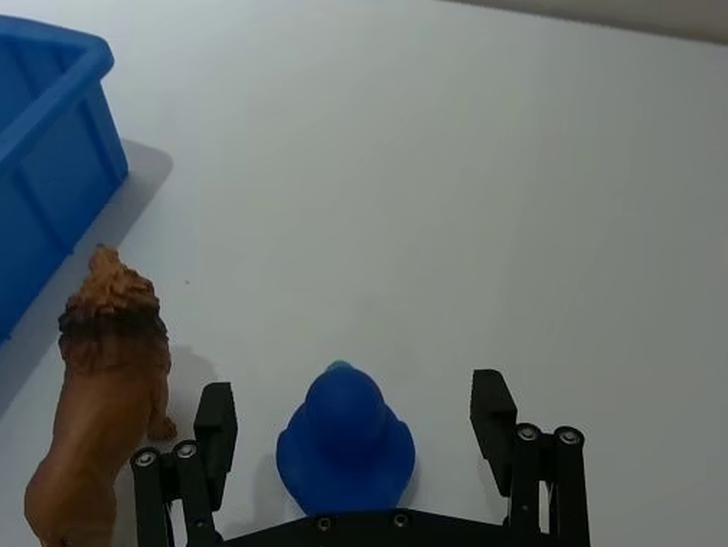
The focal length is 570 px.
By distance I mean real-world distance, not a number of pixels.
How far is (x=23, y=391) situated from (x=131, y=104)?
185 millimetres

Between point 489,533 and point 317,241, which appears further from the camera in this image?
point 317,241

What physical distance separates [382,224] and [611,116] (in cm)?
16.4

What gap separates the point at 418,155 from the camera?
31.2 cm

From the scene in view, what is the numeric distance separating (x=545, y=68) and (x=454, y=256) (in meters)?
0.173

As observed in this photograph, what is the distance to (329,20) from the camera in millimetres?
390

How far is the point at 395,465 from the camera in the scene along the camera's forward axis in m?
0.187

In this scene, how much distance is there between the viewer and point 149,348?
0.176m

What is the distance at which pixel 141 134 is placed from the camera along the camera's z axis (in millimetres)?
314

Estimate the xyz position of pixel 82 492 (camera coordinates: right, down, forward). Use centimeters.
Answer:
(-7.8, 6.1, 15.6)

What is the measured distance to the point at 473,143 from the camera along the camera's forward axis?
32.0cm

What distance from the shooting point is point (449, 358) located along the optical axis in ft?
0.785

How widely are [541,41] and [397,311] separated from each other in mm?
243

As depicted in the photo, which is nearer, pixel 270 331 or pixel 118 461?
pixel 118 461

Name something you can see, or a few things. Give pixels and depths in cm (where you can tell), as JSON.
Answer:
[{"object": "brown maned lion doll", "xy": [108, 407], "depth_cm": 16.7}, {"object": "bright blue rounded doll", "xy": [346, 436]}]

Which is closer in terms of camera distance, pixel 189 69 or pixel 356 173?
pixel 356 173

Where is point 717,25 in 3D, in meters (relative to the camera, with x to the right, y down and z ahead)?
(0.238, -0.167, 0.384)

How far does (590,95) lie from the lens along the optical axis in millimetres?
350
